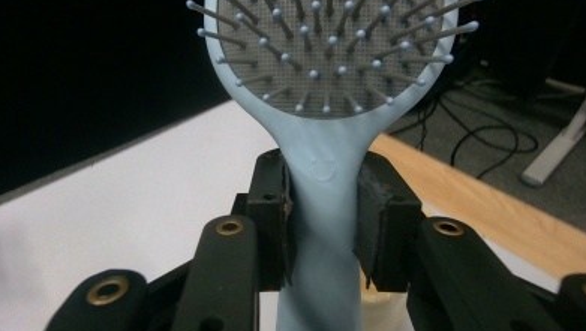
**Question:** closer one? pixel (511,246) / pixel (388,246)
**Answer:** pixel (388,246)

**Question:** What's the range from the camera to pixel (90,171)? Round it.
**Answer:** ~0.41 m

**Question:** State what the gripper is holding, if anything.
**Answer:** The gripper is holding a light blue hairbrush by its handle.

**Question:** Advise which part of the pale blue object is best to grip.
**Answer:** its smooth handle

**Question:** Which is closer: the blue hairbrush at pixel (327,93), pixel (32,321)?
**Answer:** the blue hairbrush at pixel (327,93)

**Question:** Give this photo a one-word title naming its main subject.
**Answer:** Hairbrush

